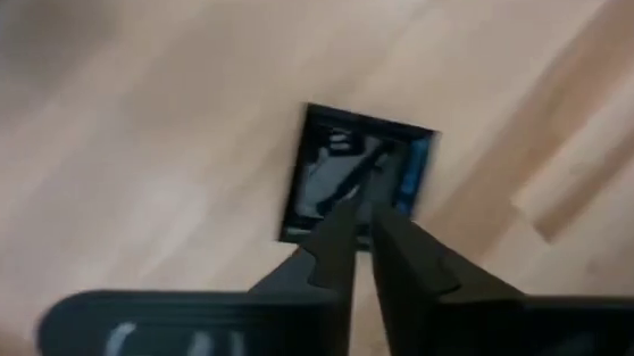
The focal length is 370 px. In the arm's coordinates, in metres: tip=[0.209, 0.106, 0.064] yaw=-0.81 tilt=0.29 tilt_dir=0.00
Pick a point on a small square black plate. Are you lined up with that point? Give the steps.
Small square black plate: pixel (332, 164)
Where the gripper would land: (328, 176)
Gap right in the picture ≈ 0.001 m
Gap up in the picture ≈ 0.006 m
Picture right, in the arm's axes = (cos(yaw), sin(yaw)) = (cos(-0.81), sin(-0.81)) = (0.689, -0.724)
Picture up, in the arm's axes = (-sin(yaw), cos(yaw)) = (0.724, 0.689)
Move = gap right * picture right + gap up * picture up = 0.001 * (0.689, -0.724) + 0.006 * (0.724, 0.689) = (0.005, 0.003) m
Target = tip + move = (0.209, 0.106) + (0.005, 0.003) = (0.214, 0.109) m
Distance to move = sqrt(0.005^2 + 0.003^2) = 0.006 m
Lined up (within 0.02 m)? 0.006 < 0.02, so yes
